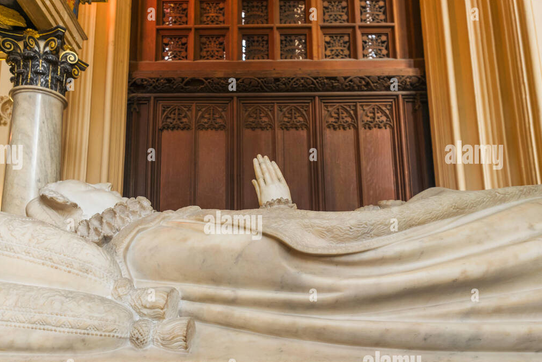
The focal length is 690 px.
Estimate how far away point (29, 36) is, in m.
3.570
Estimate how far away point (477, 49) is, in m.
4.355
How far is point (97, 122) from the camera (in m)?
4.365
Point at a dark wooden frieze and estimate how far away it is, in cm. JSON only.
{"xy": [274, 83], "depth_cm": 461.2}
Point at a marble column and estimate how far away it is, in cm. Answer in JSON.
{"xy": [36, 111], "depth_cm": 352.0}
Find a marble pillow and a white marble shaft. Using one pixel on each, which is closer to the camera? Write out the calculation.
Marble pillow: at (20, 252), depth ≈ 195.8 cm
White marble shaft: at (32, 145), depth ≈ 347.2 cm
Comparison: 195.8 < 347.2
Closer: marble pillow
